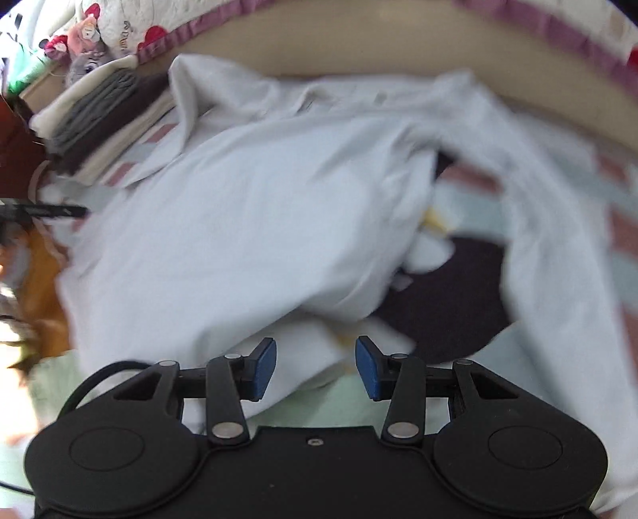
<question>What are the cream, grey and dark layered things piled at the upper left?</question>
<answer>They are folded cloths in a stack.</answer>
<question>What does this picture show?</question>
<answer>A black gripper with blue-tipped fingers is in front of a white long-sleeved garment spread over a patterned surface, with a stack of folded cloths nearby.</answer>
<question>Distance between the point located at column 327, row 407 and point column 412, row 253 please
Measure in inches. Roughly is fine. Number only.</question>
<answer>6</answer>
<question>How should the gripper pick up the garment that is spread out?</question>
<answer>Pinch a loose edge or fold of the fabric and lift it slowly so the cloth beneath isn't dragged along.</answer>
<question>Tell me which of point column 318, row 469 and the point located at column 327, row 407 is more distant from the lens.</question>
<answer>point located at column 327, row 407</answer>
